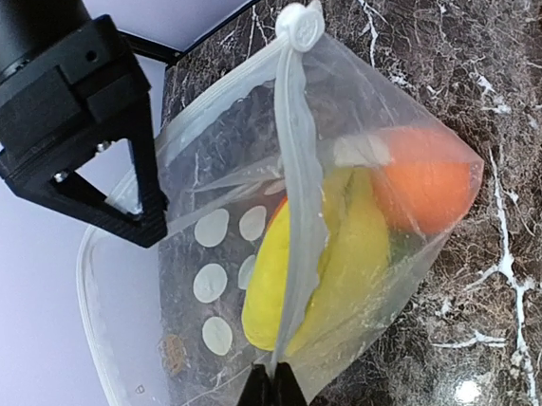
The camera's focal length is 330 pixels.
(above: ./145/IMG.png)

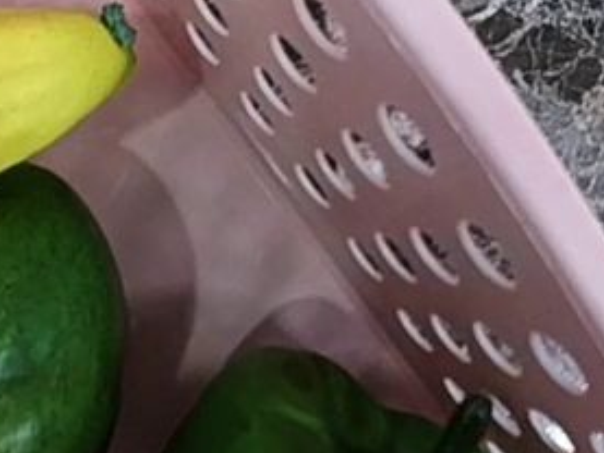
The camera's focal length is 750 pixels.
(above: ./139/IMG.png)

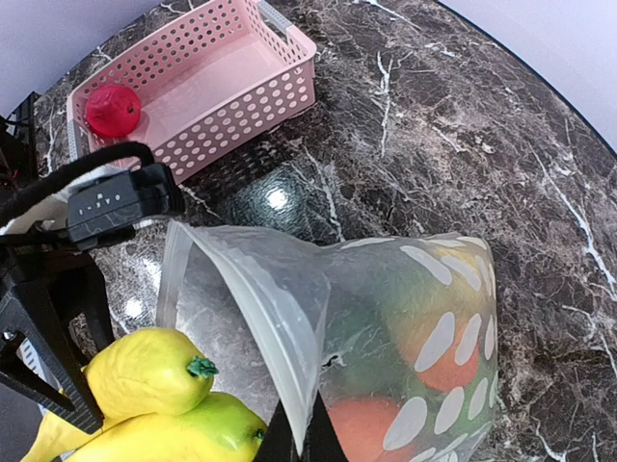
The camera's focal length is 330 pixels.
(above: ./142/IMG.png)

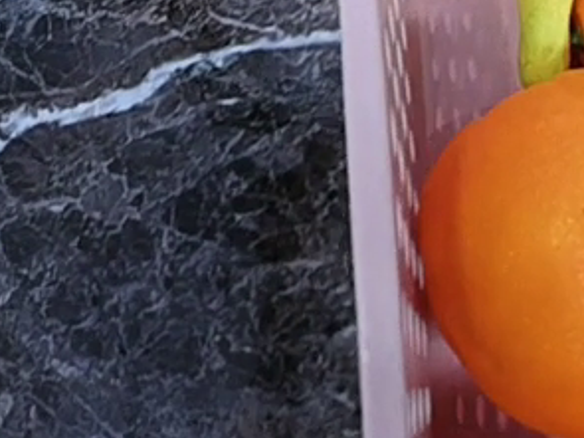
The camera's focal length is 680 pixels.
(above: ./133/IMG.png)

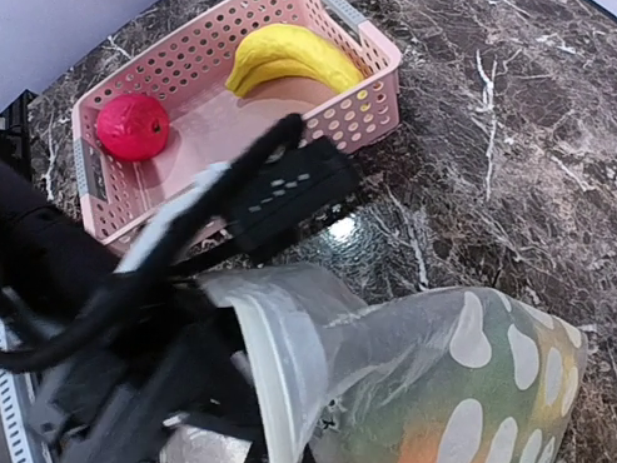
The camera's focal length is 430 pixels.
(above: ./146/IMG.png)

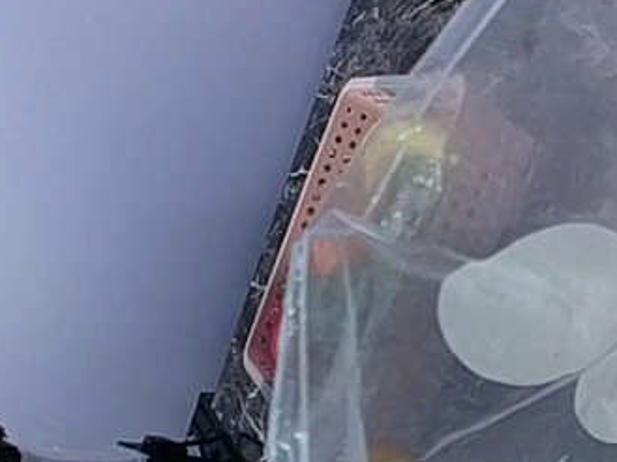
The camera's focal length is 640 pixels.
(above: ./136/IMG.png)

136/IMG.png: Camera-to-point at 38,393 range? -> ~84.4 cm.
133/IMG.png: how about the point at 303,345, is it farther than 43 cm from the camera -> No.
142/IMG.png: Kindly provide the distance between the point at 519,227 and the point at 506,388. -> ~16.4 cm.
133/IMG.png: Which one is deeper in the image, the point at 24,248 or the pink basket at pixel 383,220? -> The point at 24,248.
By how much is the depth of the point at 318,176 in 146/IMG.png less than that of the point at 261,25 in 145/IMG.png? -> 30.3 cm.
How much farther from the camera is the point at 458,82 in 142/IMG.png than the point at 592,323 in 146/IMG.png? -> 9.1 cm.
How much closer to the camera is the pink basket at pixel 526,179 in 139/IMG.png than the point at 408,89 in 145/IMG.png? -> 23.0 cm.
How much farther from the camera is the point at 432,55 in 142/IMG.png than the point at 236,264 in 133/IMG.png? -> 19.4 cm.
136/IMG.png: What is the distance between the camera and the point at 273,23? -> ~91.7 cm.
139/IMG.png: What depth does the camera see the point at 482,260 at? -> ~8.1 cm.
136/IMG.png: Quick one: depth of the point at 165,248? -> ~89.6 cm.
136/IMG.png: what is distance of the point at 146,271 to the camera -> ~89.1 cm.
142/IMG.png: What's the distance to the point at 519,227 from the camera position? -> ~29.4 cm.
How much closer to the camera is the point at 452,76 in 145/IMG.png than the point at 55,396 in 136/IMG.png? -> 59.4 cm.
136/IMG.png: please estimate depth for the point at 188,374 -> ~92.9 cm.
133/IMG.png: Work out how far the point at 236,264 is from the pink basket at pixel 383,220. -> ~9.9 cm.
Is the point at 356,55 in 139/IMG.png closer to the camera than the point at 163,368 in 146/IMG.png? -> Yes.
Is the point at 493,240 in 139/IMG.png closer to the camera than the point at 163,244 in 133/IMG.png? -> Yes.
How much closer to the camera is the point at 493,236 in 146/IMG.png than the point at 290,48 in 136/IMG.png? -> 61.4 cm.
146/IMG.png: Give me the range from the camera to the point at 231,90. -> ~43.1 cm.
